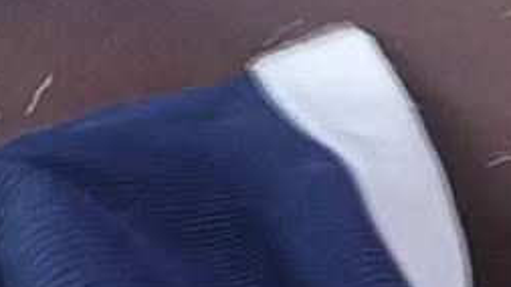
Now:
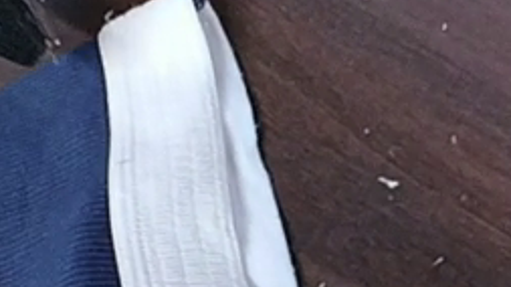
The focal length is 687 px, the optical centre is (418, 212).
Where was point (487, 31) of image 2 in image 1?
[425, 48]
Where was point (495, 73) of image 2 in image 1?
[441, 87]
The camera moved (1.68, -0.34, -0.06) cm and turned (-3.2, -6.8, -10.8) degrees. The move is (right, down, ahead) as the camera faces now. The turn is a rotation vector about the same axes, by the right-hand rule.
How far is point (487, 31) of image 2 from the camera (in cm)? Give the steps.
In image 1: (425, 48)
Lens distortion: small
With the camera's turn undone = (425, 48) rotated by (3.2, 6.8, 10.8) degrees = (543, 17)
Parallax in x = 543 - 487 = 56 px
Pixels from centre = 543 - 418 = 125 px
Depth = (focal length * move right - pixels from centre * move ahead) / parallax = (687 * 1.68 - 125 * (-0.06)) / 56 = (1154.16 - (-7.5)) / 56 = 1161.66 / 56 = 20.7 cm
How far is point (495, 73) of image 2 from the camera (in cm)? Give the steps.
In image 1: (441, 87)
Lens distortion: small
With the camera's turn undone = (441, 87) rotated by (3.2, 6.8, 10.8) degrees = (551, 60)
Parallax in x = 551 - 495 = 56 px
Pixels from centre = 551 - 418 = 133 px
Depth = (focal length * move right - pixels from centre * move ahead) / parallax = (687 * 1.68 - 133 * (-0.06)) / 56 = (1154.16 - (-7.98)) / 56 = 1162.14 / 56 = 20.8 cm
